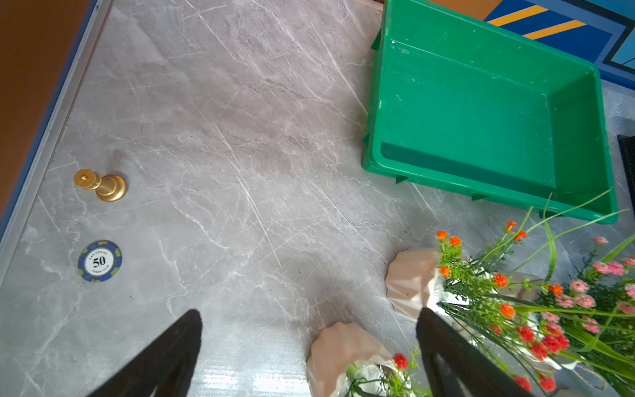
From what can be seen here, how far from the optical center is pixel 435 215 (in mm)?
326

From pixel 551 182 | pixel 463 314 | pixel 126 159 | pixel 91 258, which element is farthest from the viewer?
pixel 551 182

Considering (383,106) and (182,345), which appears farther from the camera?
(383,106)

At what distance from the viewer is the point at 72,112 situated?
0.858 feet

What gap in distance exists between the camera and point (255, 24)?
327mm

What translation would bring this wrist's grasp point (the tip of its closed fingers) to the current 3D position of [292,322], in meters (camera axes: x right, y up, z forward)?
(-0.023, -0.092, 0.171)

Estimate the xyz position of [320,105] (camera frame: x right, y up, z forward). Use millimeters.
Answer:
(13, 123, 323)

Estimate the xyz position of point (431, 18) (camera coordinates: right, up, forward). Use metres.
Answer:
(0.175, 0.240, 0.322)

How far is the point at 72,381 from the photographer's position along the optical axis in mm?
219

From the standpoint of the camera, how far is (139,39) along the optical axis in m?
0.29

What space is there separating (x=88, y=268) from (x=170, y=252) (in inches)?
3.08

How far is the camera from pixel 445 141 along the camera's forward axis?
351mm

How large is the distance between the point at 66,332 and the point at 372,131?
1.252ft

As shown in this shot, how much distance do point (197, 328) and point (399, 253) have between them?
0.27 metres

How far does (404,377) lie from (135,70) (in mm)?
432

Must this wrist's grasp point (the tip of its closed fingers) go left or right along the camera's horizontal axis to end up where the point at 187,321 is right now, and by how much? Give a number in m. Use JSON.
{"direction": "left", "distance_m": 0.046}

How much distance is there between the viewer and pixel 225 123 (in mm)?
293

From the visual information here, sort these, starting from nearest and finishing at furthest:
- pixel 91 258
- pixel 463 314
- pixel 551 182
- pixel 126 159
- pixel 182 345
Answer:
pixel 182 345, pixel 463 314, pixel 91 258, pixel 126 159, pixel 551 182

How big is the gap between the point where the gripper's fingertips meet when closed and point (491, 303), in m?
0.15

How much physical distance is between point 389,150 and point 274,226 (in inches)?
7.74

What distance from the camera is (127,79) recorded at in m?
0.28

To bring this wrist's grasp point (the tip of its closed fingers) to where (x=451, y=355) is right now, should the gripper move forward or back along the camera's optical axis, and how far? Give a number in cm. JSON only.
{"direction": "back", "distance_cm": 1.9}

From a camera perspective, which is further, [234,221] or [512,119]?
[512,119]

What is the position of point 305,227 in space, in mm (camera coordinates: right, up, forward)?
(-8, -39, 288)

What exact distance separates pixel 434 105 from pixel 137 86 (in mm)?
425

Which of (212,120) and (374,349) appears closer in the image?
(374,349)

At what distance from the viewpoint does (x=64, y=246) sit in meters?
0.24
